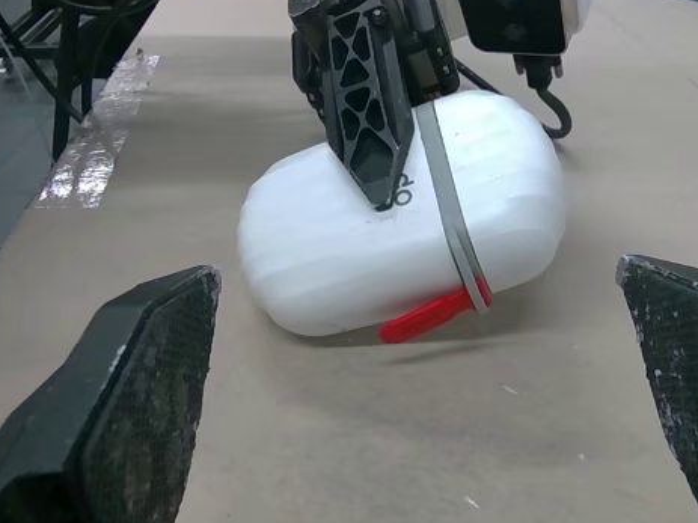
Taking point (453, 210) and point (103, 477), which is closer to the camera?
point (103, 477)

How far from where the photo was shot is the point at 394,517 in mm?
158

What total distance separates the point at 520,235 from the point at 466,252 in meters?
0.02

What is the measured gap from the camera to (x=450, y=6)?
0.773 ft

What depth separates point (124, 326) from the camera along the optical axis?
74 millimetres

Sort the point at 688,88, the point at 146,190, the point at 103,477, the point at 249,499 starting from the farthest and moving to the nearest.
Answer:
the point at 688,88 > the point at 146,190 > the point at 249,499 > the point at 103,477

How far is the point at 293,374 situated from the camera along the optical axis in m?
0.20

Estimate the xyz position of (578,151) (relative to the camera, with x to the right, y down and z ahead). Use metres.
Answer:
(0.124, -0.060, 0.311)

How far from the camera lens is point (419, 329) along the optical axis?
0.19 meters

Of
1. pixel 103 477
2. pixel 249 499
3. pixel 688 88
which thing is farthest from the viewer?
pixel 688 88

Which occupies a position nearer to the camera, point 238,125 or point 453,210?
point 453,210

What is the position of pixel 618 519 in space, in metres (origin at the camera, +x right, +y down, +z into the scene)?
(0.071, 0.068, 0.156)

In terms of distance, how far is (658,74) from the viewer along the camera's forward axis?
1.303 ft

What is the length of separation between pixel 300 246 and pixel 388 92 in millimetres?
58

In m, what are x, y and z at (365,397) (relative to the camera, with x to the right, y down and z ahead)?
(0.005, 0.042, 0.188)

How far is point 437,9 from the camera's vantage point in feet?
0.77

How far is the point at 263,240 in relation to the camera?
0.20 m

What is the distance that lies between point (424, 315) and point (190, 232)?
120mm

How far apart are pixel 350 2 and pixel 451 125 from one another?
6.4 centimetres

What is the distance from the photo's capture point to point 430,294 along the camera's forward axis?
0.18 metres

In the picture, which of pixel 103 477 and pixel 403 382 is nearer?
pixel 103 477

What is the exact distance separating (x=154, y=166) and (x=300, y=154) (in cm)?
12.0
